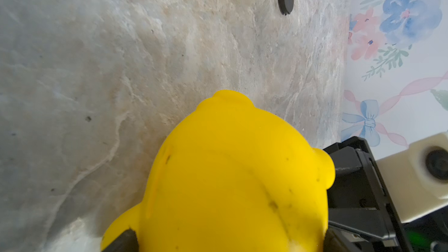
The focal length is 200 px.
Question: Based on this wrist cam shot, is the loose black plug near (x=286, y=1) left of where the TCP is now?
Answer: No.

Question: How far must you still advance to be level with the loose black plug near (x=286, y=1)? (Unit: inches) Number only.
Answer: 8.8

